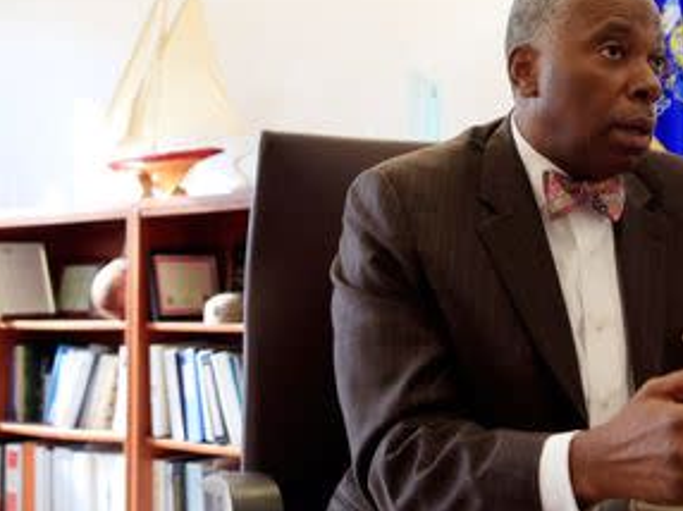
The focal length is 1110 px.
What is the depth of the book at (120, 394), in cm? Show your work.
Edges: (122, 345), (118, 433)
Real size ≈ 30.7 cm
Size in the image = √((122 - 118)² + (433 - 345)²) = 88 px
Distance = focal length × real size / size in the image = 1110 × 30.7 / 88 = 387.2 cm
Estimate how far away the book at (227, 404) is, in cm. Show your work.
Edges: (222, 351), (240, 446)
Real size ≈ 30.8 cm
Size in the image = √((240 - 222)² + (446 - 351)²) = 97 px
Distance = focal length × real size / size in the image = 1110 × 30.8 / 97 = 352.5 cm
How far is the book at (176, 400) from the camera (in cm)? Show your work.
Edges: (170, 346), (178, 441)
Real size ≈ 31.6 cm
Size in the image = √((178 - 170)² + (441 - 346)²) = 95 px
Distance = focal length × real size / size in the image = 1110 × 31.6 / 95 = 369.2 cm
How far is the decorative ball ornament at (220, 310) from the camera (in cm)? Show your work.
Edges: (202, 309), (243, 309)
Real size ≈ 12.9 cm
Size in the image = 243 - 202 = 41 px
Distance = focal length × real size / size in the image = 1110 × 12.9 / 41 = 349.2 cm
